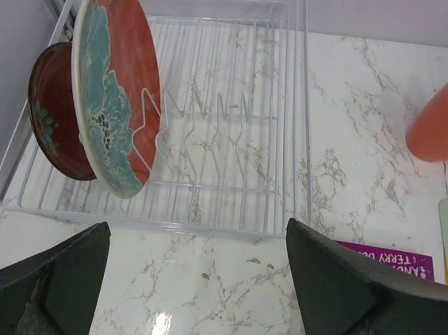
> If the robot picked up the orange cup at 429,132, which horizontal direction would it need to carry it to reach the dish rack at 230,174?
Left
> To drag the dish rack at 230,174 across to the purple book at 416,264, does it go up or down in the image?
Down
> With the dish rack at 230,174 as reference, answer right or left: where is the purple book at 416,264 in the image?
Right
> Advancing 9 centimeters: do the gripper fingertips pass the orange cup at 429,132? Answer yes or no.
No
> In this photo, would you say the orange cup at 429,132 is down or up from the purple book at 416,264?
Up
